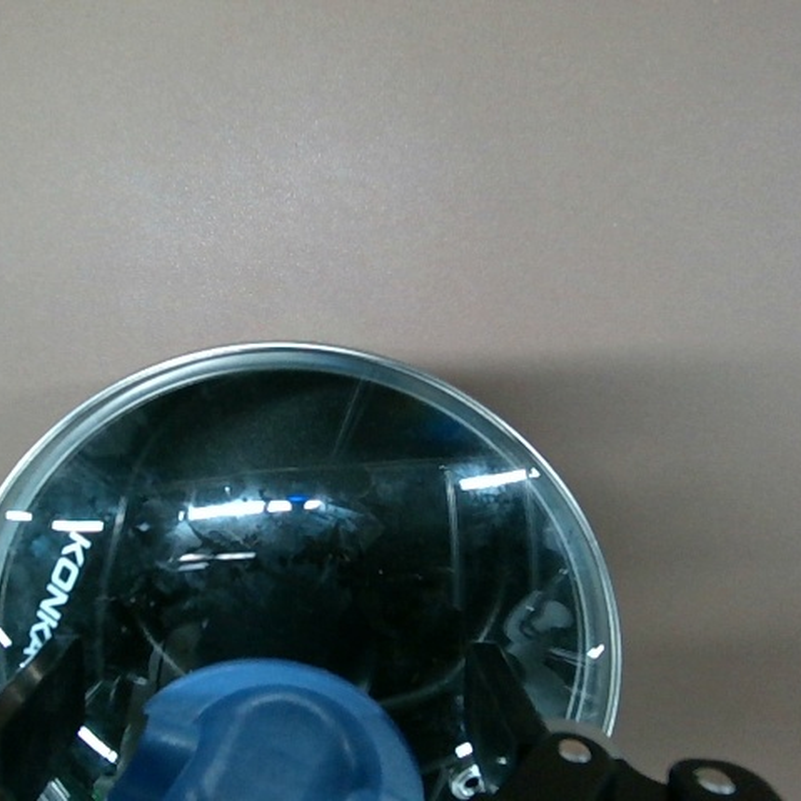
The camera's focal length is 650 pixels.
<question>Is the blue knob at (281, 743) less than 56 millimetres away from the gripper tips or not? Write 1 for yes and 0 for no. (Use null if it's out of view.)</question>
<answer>1</answer>
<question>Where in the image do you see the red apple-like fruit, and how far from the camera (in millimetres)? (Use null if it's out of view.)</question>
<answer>null</answer>
